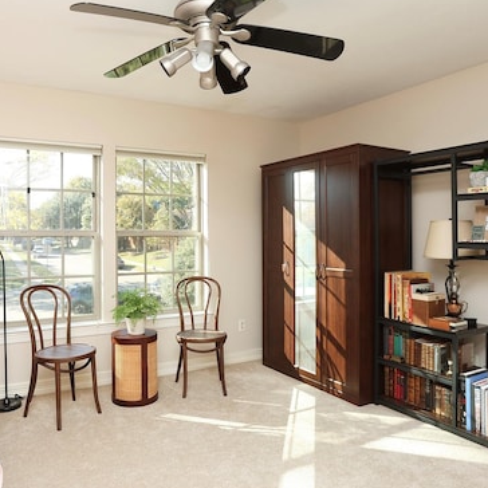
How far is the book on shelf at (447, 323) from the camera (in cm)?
306.2
